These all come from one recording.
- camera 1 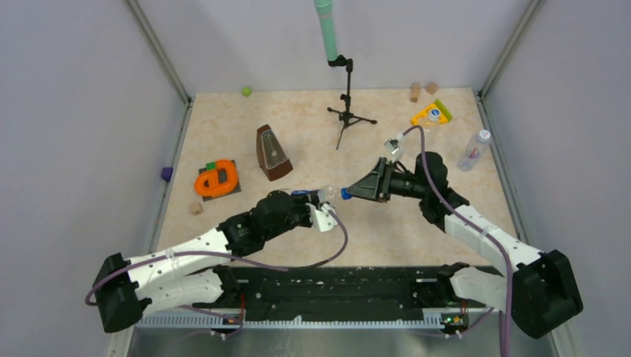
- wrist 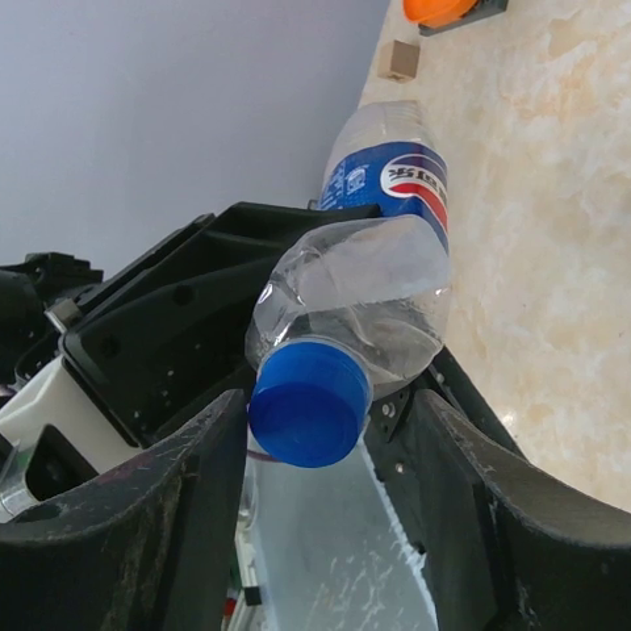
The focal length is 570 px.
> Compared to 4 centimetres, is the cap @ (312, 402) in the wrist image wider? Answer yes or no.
No.
